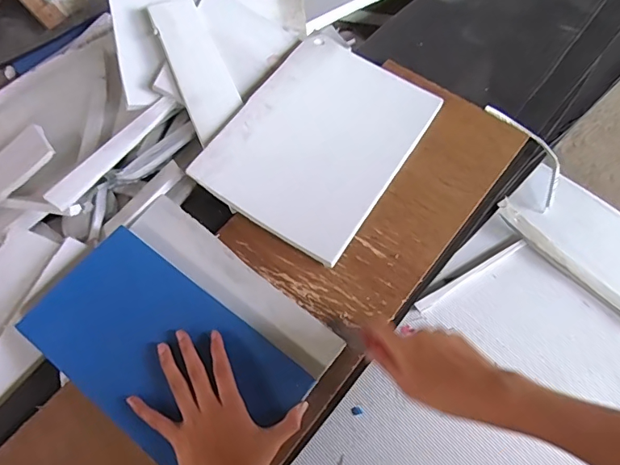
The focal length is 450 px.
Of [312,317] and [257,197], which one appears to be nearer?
[312,317]

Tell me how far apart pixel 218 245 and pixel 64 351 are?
0.622 feet

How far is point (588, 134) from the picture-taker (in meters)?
0.71

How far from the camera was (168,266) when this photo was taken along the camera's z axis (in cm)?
50.6

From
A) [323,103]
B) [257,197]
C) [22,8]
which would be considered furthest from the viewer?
[22,8]

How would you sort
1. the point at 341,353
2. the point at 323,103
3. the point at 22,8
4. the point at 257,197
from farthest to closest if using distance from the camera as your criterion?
the point at 22,8
the point at 323,103
the point at 257,197
the point at 341,353

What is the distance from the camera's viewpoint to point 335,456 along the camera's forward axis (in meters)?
0.51

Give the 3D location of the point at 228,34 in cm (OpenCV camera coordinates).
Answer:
(-11.0, -26.5, 60.0)

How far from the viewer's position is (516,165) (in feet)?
1.96

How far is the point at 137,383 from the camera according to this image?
44.3 centimetres

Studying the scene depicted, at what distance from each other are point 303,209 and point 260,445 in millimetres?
260

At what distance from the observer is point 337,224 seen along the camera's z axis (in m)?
0.54

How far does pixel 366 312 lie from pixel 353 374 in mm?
68

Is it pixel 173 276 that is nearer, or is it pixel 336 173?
pixel 173 276

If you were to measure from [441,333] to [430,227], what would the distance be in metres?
0.17

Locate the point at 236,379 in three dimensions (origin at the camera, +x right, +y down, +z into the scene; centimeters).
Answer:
(-7.3, 14.5, 44.1)

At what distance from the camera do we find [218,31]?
595mm

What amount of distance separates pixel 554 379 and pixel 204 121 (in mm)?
532

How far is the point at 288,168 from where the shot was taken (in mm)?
556

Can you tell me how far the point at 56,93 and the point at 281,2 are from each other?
35.8 cm

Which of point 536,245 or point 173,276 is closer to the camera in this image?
point 173,276

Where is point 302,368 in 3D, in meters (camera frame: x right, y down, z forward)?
(-0.008, 0.141, 0.463)

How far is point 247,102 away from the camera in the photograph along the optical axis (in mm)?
570
